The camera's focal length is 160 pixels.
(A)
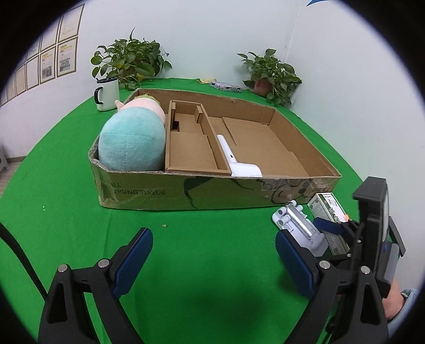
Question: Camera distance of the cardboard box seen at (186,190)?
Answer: ~19.8 centimeters.

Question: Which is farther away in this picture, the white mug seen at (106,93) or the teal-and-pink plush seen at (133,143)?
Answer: The white mug.

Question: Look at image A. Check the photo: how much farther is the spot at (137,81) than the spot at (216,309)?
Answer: ~56.3 centimeters.

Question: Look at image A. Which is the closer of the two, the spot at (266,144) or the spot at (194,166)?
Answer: The spot at (194,166).

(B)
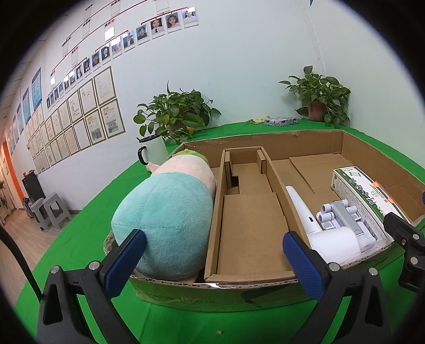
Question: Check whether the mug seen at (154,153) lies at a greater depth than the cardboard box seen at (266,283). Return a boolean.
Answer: True

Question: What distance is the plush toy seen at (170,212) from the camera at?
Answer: ~12.6 centimeters.

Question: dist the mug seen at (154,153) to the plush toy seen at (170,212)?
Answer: ~38.1 centimeters.

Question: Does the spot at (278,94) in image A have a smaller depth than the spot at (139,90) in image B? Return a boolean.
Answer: True

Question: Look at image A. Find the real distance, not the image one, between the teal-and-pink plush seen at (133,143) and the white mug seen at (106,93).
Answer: ~44.2 centimeters.

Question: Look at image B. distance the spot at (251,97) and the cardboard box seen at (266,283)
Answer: ~121.7 centimeters.

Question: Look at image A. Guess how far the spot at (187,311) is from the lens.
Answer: ~13.5 centimeters.

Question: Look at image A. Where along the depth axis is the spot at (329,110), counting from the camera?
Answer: ~68.7 centimeters.

